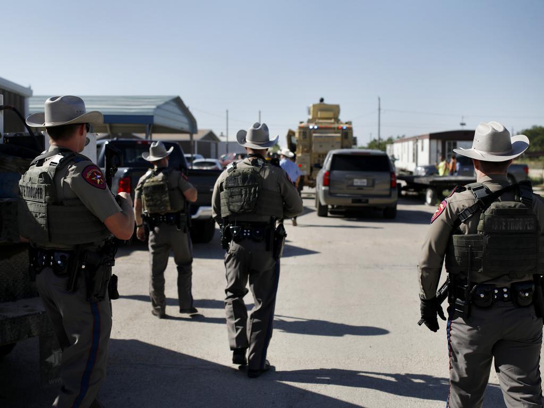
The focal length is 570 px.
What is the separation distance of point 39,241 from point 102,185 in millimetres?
471

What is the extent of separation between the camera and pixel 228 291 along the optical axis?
4742mm

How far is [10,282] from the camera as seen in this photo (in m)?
3.80

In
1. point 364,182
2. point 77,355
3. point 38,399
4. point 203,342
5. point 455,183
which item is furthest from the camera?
point 455,183

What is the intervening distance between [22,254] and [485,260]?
2976 millimetres

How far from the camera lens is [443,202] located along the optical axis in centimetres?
319

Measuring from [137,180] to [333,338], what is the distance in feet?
15.9

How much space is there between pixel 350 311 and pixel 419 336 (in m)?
1.07

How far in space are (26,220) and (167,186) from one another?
3.03 m

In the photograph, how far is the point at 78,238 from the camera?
3.04m

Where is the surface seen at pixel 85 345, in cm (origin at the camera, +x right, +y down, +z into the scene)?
(-100, 75, 304)

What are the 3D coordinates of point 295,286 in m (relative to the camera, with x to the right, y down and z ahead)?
(0.31, 1.12, 7.68)

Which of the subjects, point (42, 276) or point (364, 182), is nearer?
point (42, 276)

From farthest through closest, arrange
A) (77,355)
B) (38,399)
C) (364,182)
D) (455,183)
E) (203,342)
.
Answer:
(455,183) > (364,182) > (203,342) > (38,399) > (77,355)

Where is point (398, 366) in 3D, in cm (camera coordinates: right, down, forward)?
(106, 136, 475)

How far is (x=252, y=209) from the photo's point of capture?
4.59 meters

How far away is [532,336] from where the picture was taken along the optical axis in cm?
297

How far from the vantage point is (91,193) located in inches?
117

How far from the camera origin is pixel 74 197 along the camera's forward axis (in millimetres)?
3000

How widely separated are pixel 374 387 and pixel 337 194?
10.9m

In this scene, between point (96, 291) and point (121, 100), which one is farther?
point (121, 100)

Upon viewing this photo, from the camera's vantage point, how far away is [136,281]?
7879 mm

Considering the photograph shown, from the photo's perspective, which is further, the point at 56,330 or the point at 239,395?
the point at 239,395
